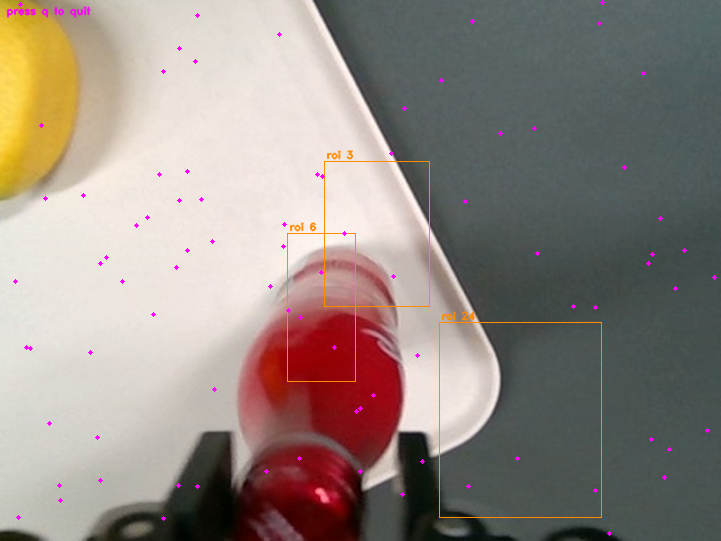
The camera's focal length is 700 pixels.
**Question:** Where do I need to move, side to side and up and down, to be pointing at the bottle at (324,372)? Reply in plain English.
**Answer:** Shift 0.4 cm to the right and 1.5 cm up.

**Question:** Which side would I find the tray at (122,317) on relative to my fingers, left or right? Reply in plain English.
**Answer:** Looks like left.

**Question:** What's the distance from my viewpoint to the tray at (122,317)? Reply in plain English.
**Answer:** I'd estimate 31.7 cm.

